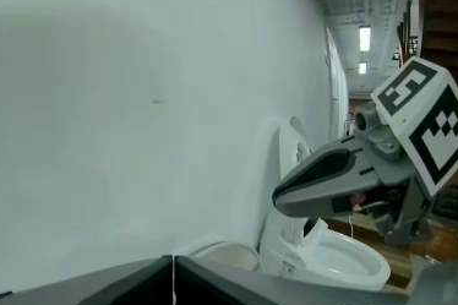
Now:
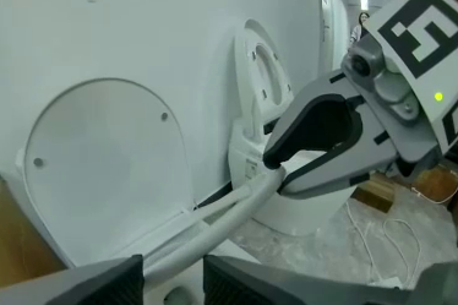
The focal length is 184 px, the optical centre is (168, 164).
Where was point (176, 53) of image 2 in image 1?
[230, 159]
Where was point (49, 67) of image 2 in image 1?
[101, 185]
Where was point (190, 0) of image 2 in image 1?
[244, 100]
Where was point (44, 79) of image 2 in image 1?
[94, 198]
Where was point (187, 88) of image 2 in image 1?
[234, 193]
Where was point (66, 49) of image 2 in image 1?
[124, 162]
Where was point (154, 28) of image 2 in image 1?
[214, 134]
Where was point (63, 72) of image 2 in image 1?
[117, 191]
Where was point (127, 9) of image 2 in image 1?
[192, 113]
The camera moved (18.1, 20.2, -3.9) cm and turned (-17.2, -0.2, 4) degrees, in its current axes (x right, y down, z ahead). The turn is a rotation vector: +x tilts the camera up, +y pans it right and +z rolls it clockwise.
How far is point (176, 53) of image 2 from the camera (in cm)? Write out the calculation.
Match in image 1: (230, 159)
Lens distortion: too large to triangulate
Estimated depth ≈ 63.7 cm
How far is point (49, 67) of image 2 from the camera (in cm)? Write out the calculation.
Match in image 1: (101, 185)
Lens distortion: too large to triangulate
Estimated depth ≈ 41.6 cm
